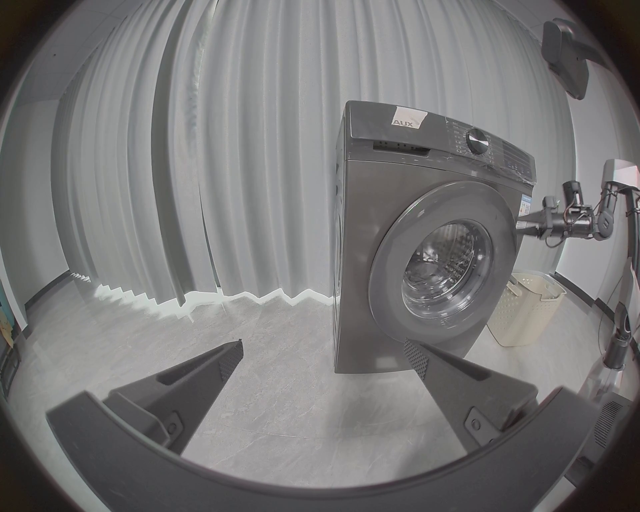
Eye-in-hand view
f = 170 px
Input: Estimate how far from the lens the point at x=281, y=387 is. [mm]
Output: About 545mm
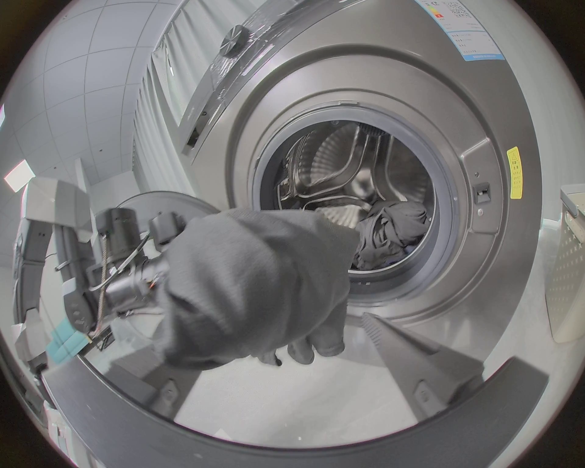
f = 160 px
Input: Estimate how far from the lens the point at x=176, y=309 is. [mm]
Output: About 63mm
